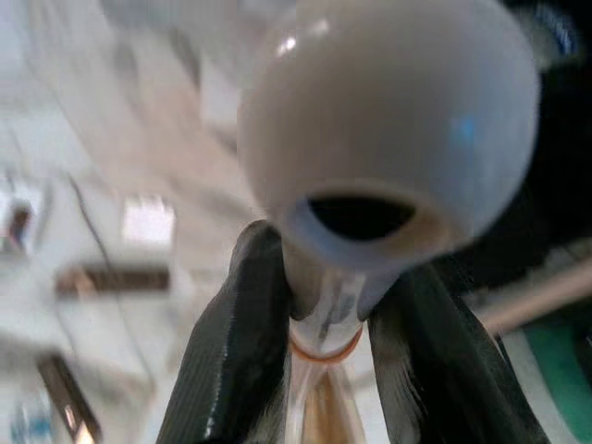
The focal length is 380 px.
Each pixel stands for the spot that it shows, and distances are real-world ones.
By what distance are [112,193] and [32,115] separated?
9.70 inches

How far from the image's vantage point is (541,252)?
1.054 m

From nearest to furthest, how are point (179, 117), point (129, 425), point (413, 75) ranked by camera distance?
point (413, 75) → point (129, 425) → point (179, 117)

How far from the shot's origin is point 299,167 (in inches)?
2.45

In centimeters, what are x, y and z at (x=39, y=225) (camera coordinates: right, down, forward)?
(-50.2, 0.9, 72.2)

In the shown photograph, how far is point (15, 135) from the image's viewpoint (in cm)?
79.0

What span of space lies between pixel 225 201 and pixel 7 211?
41.9 centimetres

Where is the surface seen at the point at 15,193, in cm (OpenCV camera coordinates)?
(-54.3, -5.1, 71.6)

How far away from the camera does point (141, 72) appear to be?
0.955m

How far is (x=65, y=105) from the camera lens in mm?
849

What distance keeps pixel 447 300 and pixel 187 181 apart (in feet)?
2.867

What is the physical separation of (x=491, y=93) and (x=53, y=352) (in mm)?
785

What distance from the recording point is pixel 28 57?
85.9cm

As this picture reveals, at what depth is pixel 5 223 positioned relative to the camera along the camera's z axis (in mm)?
683

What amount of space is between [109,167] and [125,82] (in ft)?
0.789

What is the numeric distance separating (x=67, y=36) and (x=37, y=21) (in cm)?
6.9

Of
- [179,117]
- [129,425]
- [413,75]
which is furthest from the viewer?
[179,117]

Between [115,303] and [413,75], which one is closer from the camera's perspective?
[413,75]

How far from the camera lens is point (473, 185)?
0.063 m

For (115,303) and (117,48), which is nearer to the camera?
(115,303)

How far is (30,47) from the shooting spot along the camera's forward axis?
34.23 inches

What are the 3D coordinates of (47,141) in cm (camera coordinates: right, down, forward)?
(-54.4, -17.1, 80.8)

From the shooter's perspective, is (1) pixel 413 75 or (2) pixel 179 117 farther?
(2) pixel 179 117
